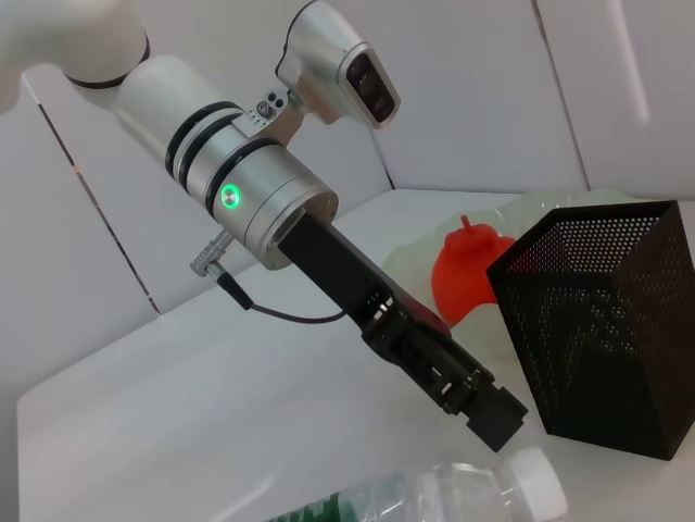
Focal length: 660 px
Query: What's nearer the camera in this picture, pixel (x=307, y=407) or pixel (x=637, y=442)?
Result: pixel (x=637, y=442)
